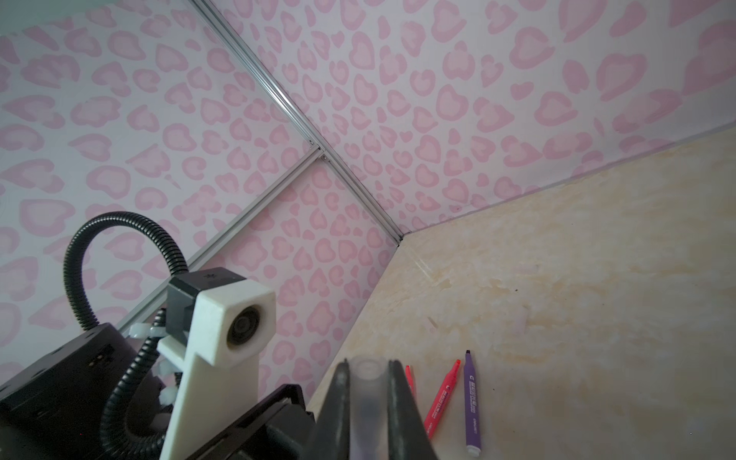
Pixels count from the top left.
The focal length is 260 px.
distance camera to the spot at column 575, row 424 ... 10.0 in.
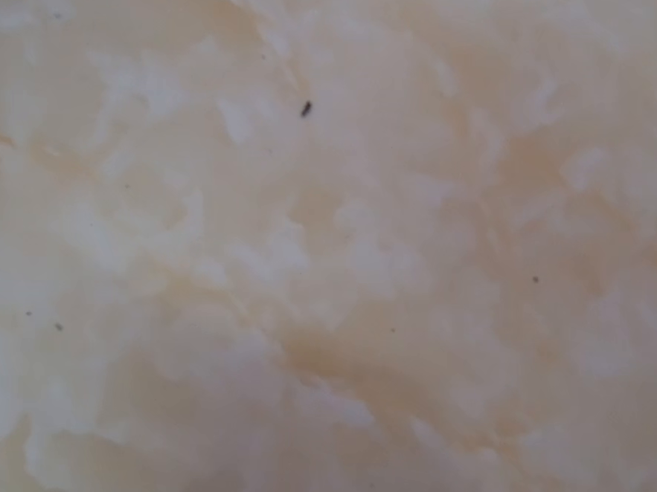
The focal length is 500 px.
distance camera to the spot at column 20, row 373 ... 4.0 in.
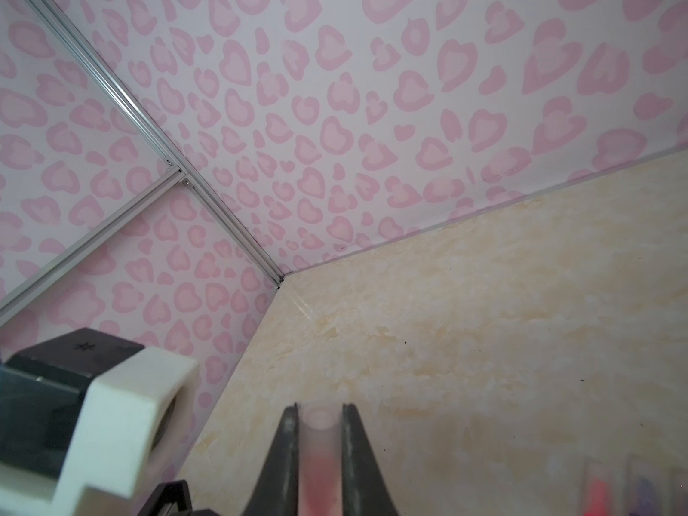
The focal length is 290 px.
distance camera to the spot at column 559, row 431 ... 11.2 in.
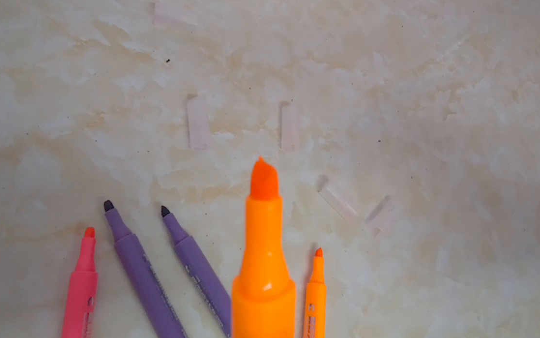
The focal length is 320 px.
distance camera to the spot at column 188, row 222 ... 9.1 in.
